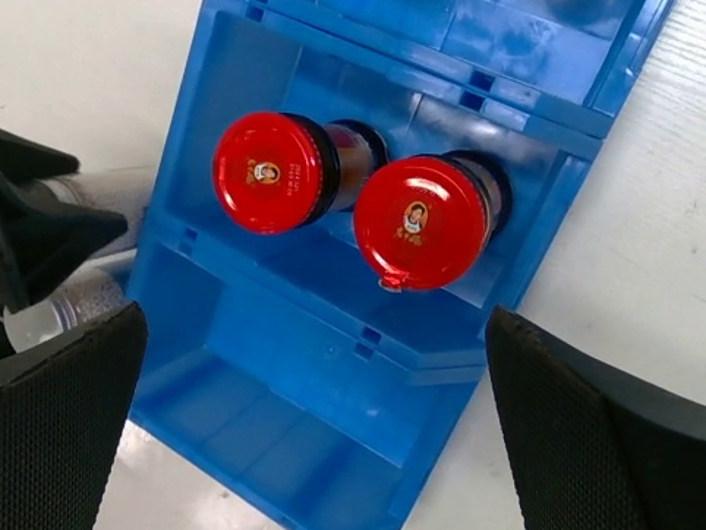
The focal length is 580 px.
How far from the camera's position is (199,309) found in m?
0.479

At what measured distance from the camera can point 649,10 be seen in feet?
0.979

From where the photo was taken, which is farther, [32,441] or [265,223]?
[265,223]

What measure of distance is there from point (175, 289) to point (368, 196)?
0.678ft

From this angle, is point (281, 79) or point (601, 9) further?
point (281, 79)

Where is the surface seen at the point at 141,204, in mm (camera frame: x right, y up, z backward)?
(-149, 43, -398)

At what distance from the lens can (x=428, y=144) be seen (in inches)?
16.05

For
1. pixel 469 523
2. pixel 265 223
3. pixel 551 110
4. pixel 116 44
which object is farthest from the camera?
pixel 116 44

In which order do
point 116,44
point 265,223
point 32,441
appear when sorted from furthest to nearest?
1. point 116,44
2. point 265,223
3. point 32,441

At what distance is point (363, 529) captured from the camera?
0.397 m

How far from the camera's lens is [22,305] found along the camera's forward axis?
11.99 inches

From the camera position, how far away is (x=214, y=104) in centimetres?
36.6

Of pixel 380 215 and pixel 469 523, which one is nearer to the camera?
pixel 380 215

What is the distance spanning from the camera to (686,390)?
38.0 cm

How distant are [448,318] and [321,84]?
19.8cm

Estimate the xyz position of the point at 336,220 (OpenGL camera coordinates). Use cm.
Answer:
(-1.3, 3.5, -44.5)

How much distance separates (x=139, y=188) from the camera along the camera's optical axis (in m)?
0.402

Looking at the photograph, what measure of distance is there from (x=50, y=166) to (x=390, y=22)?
0.248 meters

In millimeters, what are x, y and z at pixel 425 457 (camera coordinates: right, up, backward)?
(50, -133, -401)

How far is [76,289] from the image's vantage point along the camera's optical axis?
396mm

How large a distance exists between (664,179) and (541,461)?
310 mm

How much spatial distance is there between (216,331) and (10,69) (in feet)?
1.094
